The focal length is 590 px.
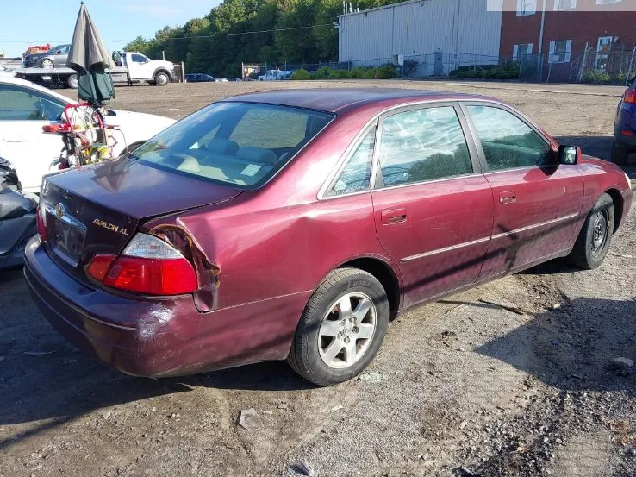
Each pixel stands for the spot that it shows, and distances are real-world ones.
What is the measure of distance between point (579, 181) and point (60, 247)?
3896 mm

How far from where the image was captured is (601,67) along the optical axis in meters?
34.1

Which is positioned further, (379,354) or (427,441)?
(379,354)

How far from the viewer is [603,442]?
2.94 metres

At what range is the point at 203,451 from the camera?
9.39 feet

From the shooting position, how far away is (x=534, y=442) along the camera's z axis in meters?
2.94

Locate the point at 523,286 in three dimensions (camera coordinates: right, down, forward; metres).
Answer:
(1.74, 0.41, 4.96)

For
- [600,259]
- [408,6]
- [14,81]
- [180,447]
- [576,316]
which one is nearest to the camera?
[180,447]

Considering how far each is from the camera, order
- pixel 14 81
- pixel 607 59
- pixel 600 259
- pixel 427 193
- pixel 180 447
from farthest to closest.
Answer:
pixel 607 59
pixel 14 81
pixel 600 259
pixel 427 193
pixel 180 447

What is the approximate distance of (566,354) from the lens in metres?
3.85

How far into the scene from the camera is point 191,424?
3.08 meters

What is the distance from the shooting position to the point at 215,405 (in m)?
3.25

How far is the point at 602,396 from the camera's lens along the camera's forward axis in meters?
3.34

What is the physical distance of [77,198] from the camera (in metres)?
3.15

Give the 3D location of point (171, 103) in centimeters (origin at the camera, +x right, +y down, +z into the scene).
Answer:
(-515, -474, 2081)

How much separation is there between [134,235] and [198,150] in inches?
41.1

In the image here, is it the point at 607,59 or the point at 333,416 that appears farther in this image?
the point at 607,59

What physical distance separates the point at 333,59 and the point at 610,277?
76.6 meters

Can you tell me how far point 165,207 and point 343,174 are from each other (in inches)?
39.5

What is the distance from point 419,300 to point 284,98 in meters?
1.59

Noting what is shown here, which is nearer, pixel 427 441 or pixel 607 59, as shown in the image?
pixel 427 441

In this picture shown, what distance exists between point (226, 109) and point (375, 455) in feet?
8.00

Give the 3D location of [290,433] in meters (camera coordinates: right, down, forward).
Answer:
(-0.14, 1.00, 3.02)
